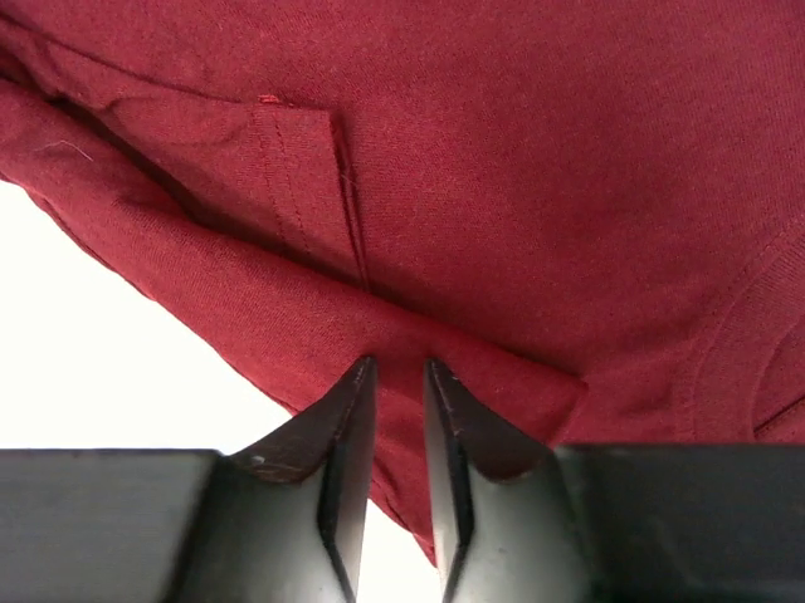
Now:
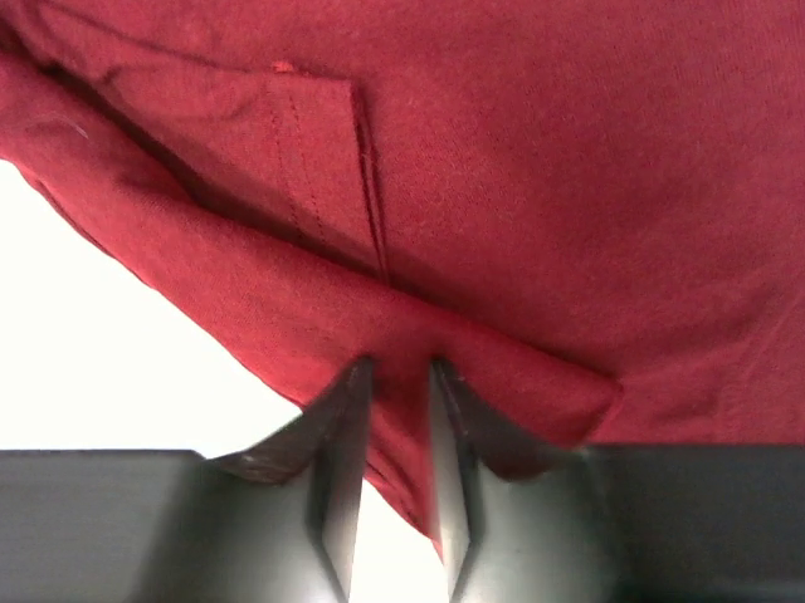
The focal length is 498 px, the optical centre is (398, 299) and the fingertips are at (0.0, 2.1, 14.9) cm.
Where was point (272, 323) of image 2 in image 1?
[262, 329]
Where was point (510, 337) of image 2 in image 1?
[482, 340]
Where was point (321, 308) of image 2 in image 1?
[308, 314]
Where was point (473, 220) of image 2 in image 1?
[444, 233]
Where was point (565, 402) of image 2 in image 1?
[535, 401]
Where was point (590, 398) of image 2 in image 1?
[557, 397]
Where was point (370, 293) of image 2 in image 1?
[353, 299]
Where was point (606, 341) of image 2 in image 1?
[568, 341]
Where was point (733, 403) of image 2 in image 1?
[687, 397]
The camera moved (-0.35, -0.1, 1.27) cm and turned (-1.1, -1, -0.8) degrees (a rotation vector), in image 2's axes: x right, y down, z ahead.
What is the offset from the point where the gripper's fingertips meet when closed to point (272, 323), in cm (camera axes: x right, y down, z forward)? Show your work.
Same point in image 1: (262, 329)
Lens distortion: small
With the camera's turn undone = (262, 329) rotated by (1.1, 1, 0.8) degrees = (271, 317)
Parallax in y = 317 − 323 = -6 px, too small to triangulate
Depth ≈ 13.8 cm
Right of the camera = (x − centre x) × depth / focal length = (272 − 398) × 13.8 / 498 = -3.5 cm
Down from the camera = (y − centre y) × depth / focal length = (323 − 299) × 13.8 / 498 = 0.7 cm
Offset = (right, down, depth) − fingertips = (-3.5, 0.7, 13.8) − (0.0, 2.1, 14.9) = (-3.5, -1.4, -1.1) cm
If I closed now, would that point be between the fingertips? no
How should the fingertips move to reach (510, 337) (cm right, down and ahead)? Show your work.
Same point in image 1: (482, 340)
Lens distortion: small
With the camera's turn undone = (482, 340) rotated by (1.1, 1, 0.8) degrees = (490, 332)
Parallax in x = 490 − 510 = -20 px
Pixels from centre = 490 − 398 = 92 px
Depth = (focal length × move right − pixels from centre × move ahead) / parallax = (498 × (-0.35) − 92 × 1.27) / (-20) = (-174.3 − 116.84) / (-20) = -291.14 / (-20) = 14.6 cm
Right of the camera = (x − centre x) × depth / focal length = (510 − 398) × 14.6 / 498 = 3.3 cm
Down from the camera = (y − centre y) × depth / focal length = (337 − 299) × 14.6 / 498 = 1.1 cm
Offset = (right, down, depth) − fingertips = (3.3, 1.1, 14.6) − (0.0, 2.1, 14.9) = (3.3, -1.0, -0.3) cm
If I closed now, would that point be between the fingertips? maybe
